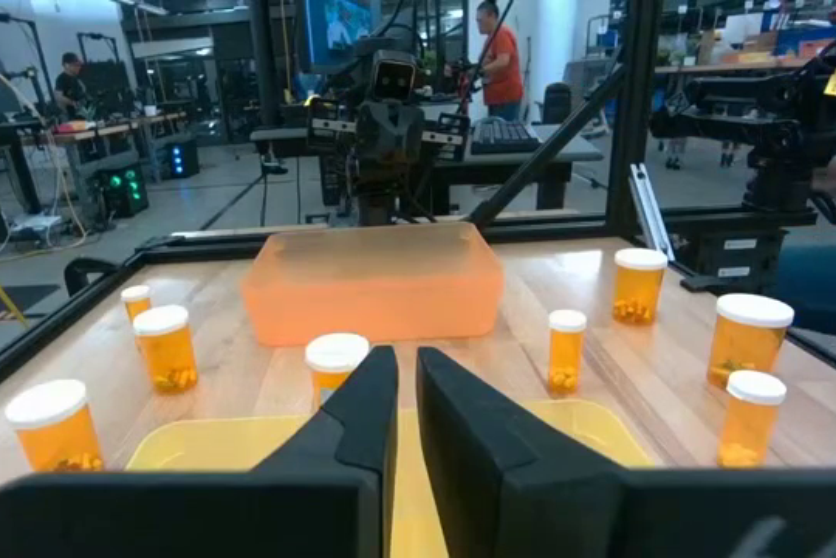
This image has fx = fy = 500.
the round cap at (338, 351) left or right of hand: left
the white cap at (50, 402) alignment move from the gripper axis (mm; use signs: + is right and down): [-204, +119]
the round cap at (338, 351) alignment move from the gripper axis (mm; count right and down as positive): [-27, +105]
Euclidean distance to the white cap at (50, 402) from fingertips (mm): 289
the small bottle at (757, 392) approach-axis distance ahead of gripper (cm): 14
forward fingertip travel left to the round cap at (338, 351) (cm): 21
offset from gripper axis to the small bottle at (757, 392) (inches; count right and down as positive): [+8, +4]
